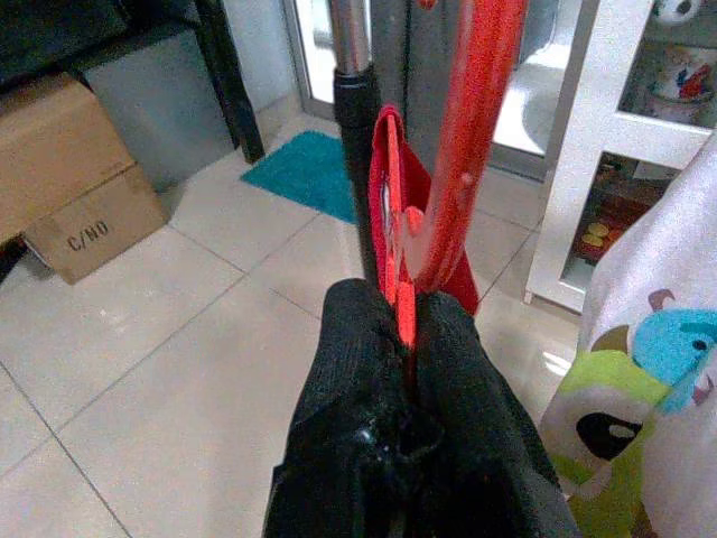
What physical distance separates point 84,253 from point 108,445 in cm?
53.0

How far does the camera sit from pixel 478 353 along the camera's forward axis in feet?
0.235

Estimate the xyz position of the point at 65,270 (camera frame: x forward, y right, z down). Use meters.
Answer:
(1.145, -0.746, 0.014)

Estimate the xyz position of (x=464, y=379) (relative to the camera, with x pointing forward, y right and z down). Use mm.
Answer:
(65, 15, 16)

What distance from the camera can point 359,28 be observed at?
0.255m

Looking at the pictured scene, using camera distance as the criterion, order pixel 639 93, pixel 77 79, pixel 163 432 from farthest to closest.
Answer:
1. pixel 77 79
2. pixel 163 432
3. pixel 639 93

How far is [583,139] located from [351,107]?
0.540 m

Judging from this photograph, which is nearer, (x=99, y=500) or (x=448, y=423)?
(x=448, y=423)

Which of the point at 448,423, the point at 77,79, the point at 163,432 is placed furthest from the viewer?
the point at 77,79

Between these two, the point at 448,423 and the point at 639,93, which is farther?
the point at 639,93

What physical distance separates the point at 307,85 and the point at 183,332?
948mm

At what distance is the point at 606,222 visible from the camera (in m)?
0.879

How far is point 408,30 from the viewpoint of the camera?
0.992 meters

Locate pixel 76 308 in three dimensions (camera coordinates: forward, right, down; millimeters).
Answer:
(1111, -695, 108)

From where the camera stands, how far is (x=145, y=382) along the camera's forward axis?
37.22 inches

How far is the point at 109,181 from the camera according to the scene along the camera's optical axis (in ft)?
3.708

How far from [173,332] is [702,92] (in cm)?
108.3

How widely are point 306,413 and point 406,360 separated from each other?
2.0 cm

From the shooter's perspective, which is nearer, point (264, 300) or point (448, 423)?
point (448, 423)

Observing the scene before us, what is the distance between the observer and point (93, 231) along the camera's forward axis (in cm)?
115.3

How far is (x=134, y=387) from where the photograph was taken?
0.940 metres

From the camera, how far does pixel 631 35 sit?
565mm

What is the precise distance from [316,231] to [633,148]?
2.466 feet
